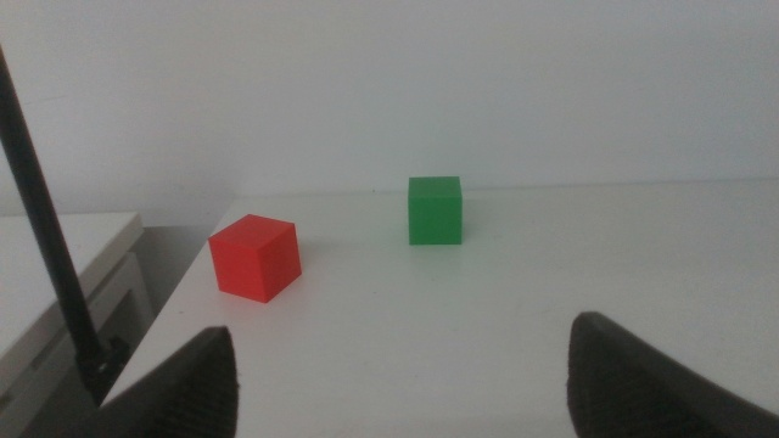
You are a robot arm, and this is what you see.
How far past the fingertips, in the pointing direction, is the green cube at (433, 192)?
392 mm

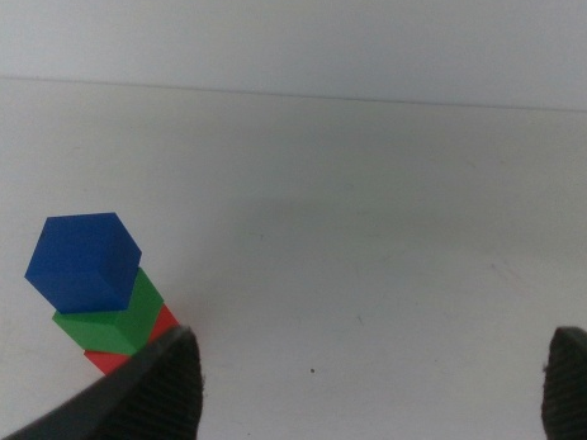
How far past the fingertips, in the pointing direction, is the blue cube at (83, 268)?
237 mm

